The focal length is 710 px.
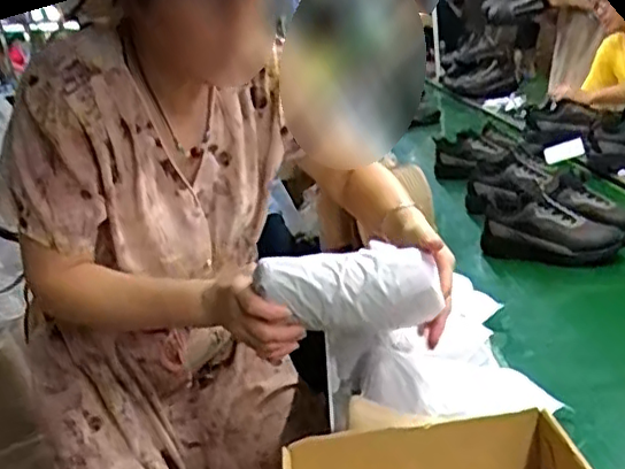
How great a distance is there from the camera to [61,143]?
36.00 inches

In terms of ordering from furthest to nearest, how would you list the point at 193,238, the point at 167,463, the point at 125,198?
the point at 167,463
the point at 193,238
the point at 125,198

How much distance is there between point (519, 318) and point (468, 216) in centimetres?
58.1

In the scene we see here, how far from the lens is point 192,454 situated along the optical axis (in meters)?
1.27

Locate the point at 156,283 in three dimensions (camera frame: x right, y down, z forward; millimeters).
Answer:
(-191, 60, 888)

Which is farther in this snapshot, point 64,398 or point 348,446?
point 64,398

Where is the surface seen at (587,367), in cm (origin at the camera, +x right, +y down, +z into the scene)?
(41.4, 20.0, 105.3)

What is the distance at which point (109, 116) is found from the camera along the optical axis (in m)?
0.95

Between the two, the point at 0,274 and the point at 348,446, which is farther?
the point at 0,274

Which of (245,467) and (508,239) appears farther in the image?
(508,239)

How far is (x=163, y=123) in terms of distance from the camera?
0.95 m

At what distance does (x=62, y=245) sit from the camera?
88.5cm

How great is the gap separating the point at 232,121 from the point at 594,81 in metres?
2.04

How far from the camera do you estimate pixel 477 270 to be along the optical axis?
4.532ft

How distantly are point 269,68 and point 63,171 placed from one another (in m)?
0.30

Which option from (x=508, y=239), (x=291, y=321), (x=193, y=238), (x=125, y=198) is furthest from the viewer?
(x=508, y=239)

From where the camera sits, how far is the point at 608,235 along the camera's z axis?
1.34 metres

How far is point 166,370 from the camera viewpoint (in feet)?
3.77

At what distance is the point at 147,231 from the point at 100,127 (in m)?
0.14

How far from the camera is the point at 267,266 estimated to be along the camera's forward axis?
75.9 centimetres

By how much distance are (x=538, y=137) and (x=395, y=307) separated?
171.1 cm

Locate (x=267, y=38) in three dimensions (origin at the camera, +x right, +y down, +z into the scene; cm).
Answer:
(-6.1, -26.4, 96.4)

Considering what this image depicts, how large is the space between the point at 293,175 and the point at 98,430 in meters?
1.74
